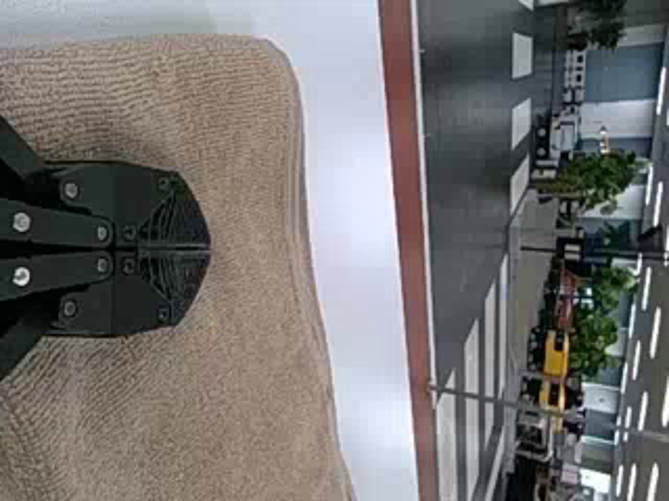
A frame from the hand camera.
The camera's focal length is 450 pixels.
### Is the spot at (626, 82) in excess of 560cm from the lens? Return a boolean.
True

